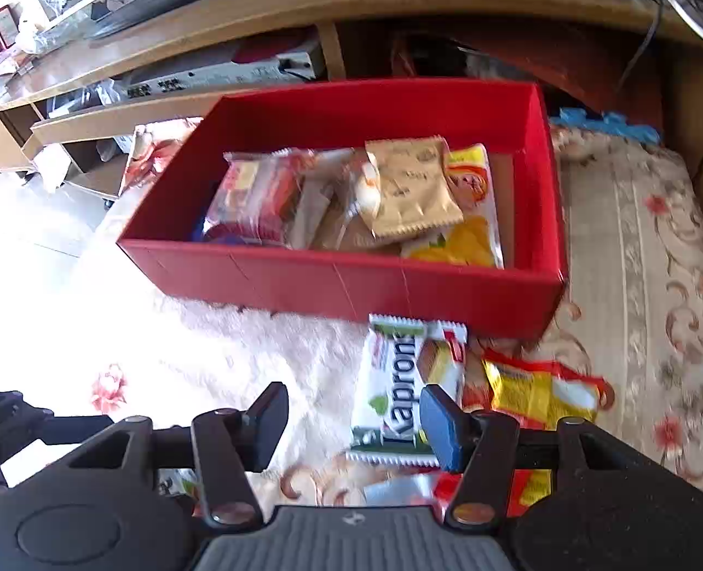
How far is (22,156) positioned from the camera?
91.6cm

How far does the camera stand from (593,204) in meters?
0.27

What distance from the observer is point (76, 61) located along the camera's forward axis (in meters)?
0.49

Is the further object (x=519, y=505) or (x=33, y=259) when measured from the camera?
(x=33, y=259)

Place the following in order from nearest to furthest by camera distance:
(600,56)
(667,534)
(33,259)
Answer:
(667,534) < (600,56) < (33,259)

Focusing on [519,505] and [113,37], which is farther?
[113,37]

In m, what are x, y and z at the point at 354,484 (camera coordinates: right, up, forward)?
(0.002, -0.111, 0.209)

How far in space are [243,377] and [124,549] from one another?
8.72 inches

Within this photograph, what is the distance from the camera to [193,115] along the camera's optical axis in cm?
43.8

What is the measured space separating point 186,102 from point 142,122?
0.369 ft

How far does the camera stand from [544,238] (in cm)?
21.7

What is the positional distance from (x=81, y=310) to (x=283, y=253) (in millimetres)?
247

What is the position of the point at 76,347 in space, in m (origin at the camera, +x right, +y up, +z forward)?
(-0.245, -0.053, 0.302)

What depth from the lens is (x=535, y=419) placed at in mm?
182

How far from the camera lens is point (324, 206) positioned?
310 millimetres

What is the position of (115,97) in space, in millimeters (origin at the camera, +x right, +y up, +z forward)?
(-353, 284, 491)

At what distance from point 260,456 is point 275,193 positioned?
0.668 ft

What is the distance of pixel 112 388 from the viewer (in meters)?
0.27

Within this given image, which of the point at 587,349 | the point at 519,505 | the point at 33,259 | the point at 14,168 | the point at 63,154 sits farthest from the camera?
the point at 14,168

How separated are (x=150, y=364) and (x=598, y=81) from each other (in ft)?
1.63

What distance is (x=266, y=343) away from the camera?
26.9cm

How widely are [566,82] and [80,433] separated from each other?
19.50 inches

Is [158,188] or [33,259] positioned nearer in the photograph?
[158,188]
